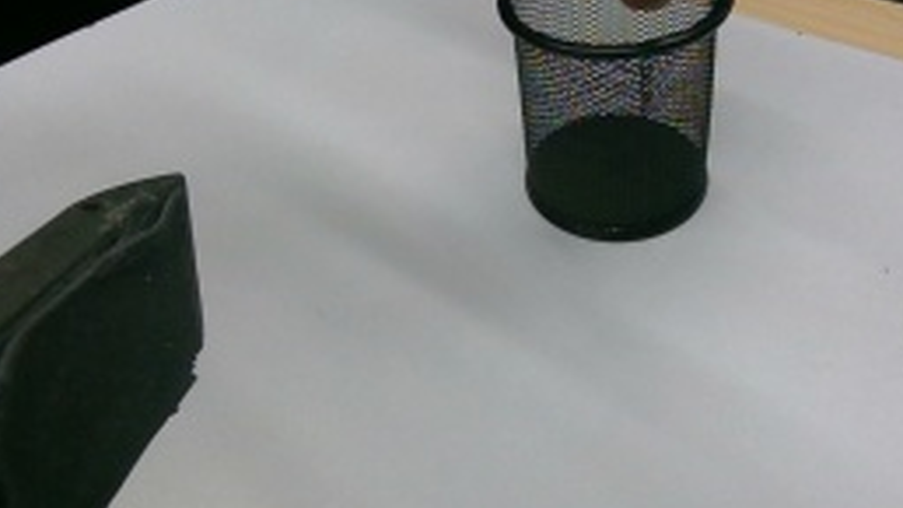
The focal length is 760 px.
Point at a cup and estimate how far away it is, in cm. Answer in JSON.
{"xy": [614, 57], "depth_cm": 26.4}
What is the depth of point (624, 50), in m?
0.263
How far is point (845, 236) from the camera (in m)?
0.313
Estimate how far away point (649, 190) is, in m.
0.312
